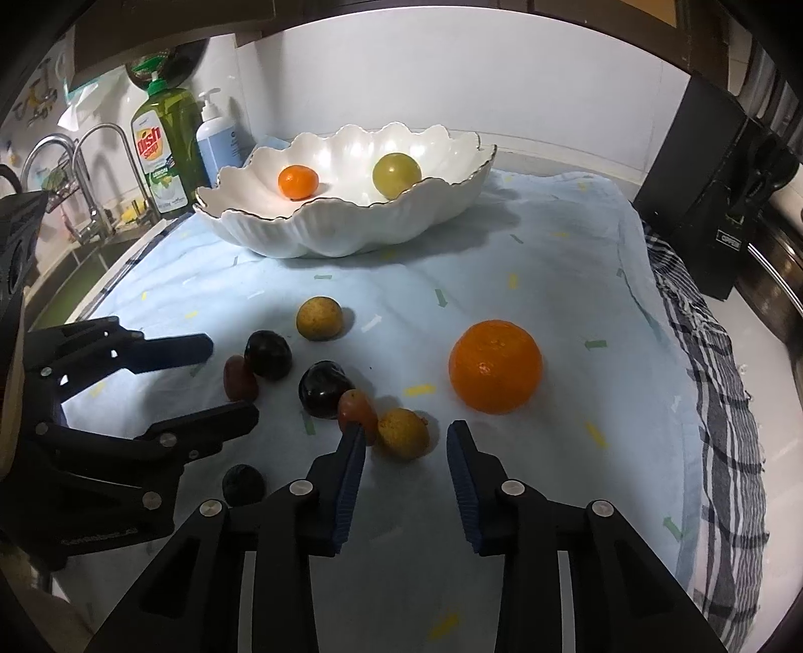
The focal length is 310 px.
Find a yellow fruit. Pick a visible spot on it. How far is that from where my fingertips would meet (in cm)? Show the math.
Where the fingertips would meet: at (408, 431), depth ≈ 12.9 cm
Yellow fruit: at (402, 431), depth ≈ 12.3 cm
Ahead = object depth - fingertip depth = 12.3 - 12.9 = -0.6 cm
Right of the fingertips ≈ -0.2 cm
Down from the fingertips ≈ -0.2 cm
Straight-line distance = √(ahead² + right² + down²) = √((-0.6)² + (-0.2)² + (-0.2)²) = 0.7 cm
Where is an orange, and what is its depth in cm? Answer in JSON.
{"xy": [495, 361], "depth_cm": 12.7}
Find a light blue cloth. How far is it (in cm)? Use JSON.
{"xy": [550, 257], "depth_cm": 22.3}
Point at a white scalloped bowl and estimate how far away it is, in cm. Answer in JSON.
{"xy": [347, 218], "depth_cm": 16.6}
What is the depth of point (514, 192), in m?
0.296
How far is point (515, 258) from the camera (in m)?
0.223
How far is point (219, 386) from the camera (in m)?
0.158
